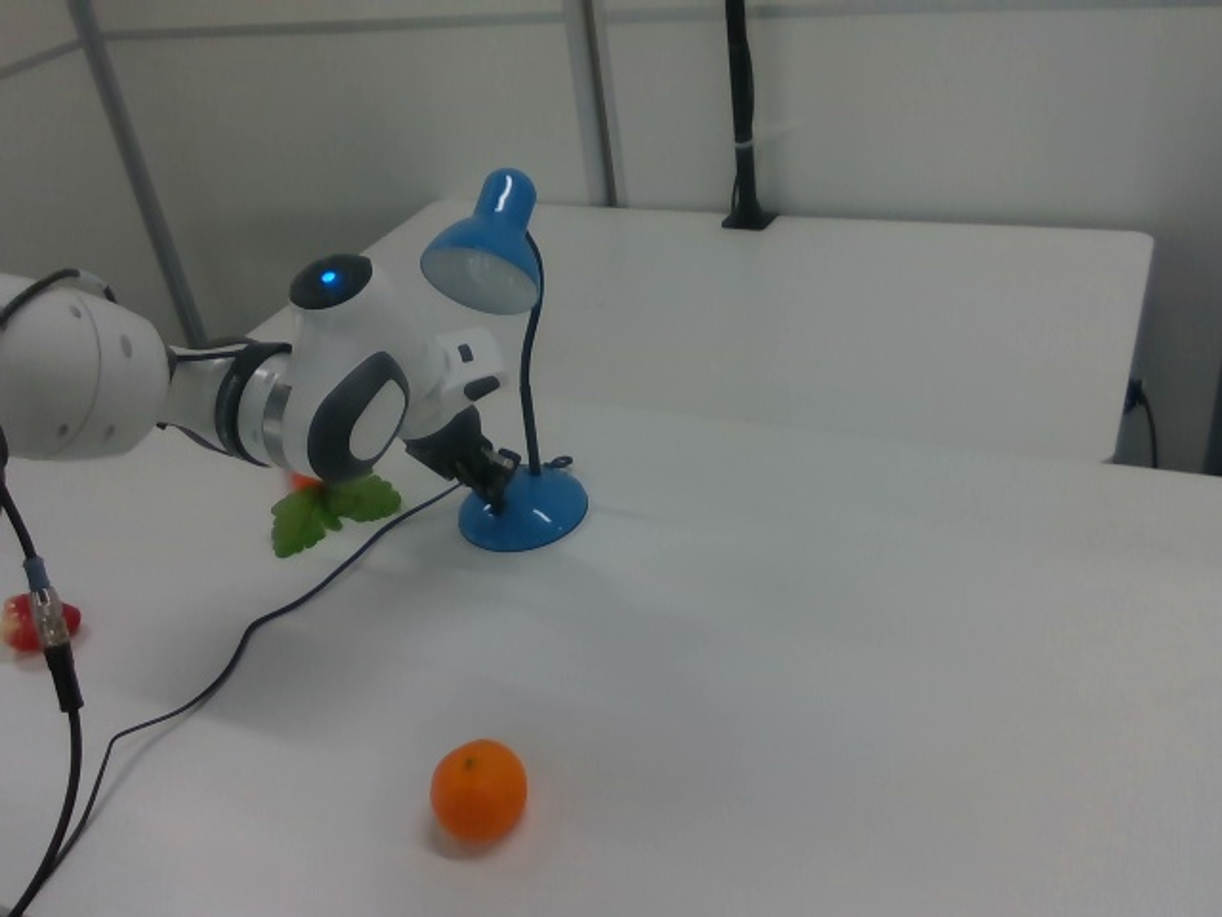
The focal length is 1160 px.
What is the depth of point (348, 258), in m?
0.94
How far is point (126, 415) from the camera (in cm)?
72.3
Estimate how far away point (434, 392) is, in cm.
101.2
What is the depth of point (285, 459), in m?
0.93
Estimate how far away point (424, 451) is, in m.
1.07
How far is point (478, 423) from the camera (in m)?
1.10
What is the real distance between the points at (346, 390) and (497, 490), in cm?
27.4
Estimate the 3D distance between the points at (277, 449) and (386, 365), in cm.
10.9
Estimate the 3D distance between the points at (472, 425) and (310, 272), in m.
0.22
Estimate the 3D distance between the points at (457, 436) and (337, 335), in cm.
19.1
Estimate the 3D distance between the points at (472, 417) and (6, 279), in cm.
46.8
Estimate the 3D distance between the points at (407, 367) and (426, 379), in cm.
2.9
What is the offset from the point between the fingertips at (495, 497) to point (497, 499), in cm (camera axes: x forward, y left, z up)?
-1.8, -0.4, -0.1
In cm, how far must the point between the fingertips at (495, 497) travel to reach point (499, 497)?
2.6
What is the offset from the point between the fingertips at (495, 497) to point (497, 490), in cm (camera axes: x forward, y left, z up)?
-6.1, -0.8, 1.0
